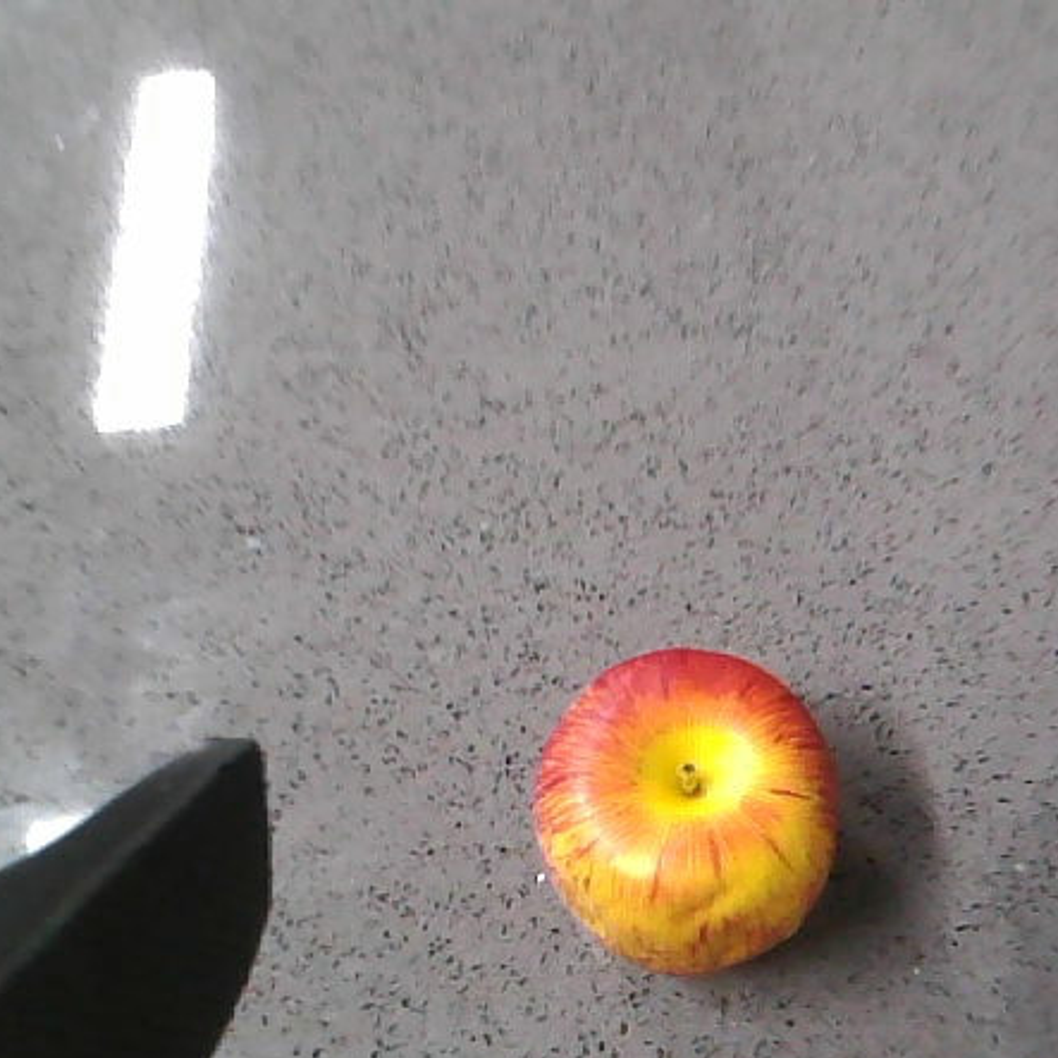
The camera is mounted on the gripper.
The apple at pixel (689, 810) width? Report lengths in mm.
roughly 69 mm
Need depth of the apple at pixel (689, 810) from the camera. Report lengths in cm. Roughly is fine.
roughly 26 cm
